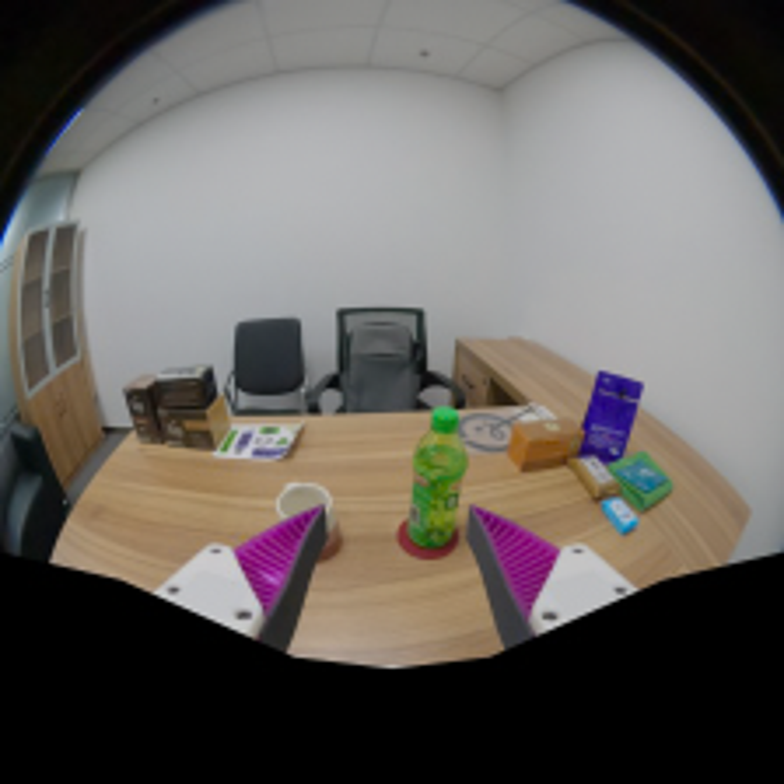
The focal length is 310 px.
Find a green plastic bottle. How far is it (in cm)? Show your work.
Position in the image: (439, 481)
Endpoints: (415, 475), (461, 480)
Size in pixels = sqrt((461 - 415)^2 + (480 - 475)^2) = 46 px
Actual size: about 5.3 cm
Depth = focal length * actual size / size in pixels = 310 * 5.3 / 46 = 35.7 cm
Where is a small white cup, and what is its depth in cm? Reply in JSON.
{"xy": [302, 498], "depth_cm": 39.4}
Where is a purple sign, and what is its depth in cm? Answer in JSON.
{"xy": [617, 414], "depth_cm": 51.9}
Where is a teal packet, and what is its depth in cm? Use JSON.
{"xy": [642, 481], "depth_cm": 42.6}
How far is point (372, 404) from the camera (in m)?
1.27
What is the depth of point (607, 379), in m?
0.52
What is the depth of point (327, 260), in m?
1.52
